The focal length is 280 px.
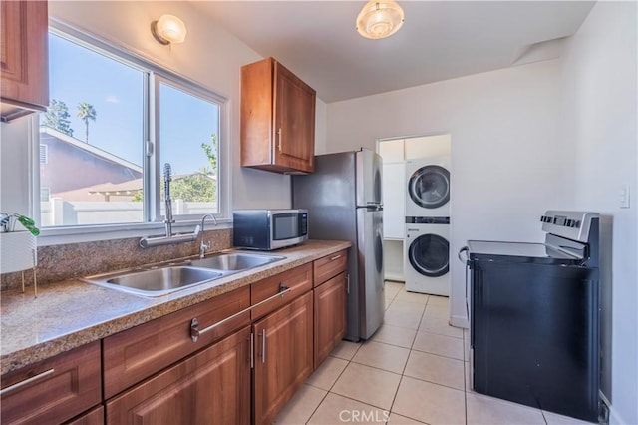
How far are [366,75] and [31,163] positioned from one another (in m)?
2.59

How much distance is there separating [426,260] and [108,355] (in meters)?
3.62

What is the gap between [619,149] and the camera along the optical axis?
154cm

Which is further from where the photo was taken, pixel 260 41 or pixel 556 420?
pixel 260 41

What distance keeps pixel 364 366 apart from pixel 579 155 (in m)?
2.27

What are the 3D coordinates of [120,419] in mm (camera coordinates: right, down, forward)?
(-572, 595, 808)

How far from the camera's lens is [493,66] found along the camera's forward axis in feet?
8.59

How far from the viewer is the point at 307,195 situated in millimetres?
2699

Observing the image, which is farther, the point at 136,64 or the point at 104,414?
the point at 136,64

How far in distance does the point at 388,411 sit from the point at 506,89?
289 cm

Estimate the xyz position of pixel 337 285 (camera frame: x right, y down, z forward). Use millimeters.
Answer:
(146, 582, 2230)

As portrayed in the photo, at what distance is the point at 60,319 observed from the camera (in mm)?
782

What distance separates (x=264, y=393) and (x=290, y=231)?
105 cm

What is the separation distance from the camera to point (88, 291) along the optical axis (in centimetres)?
104

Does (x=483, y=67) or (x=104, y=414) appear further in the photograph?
(x=483, y=67)

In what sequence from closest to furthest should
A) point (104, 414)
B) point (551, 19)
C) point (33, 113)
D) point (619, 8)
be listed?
point (104, 414), point (33, 113), point (619, 8), point (551, 19)

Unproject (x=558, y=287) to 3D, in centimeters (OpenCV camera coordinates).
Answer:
(140, 44, 164)

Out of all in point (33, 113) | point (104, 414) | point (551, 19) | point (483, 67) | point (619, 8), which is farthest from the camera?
point (483, 67)

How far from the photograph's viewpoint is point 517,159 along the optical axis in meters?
2.62

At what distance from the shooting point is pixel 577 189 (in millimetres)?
2141

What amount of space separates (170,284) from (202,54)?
1.52m

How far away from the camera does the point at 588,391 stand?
5.14ft

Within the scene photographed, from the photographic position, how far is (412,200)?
3.83 meters
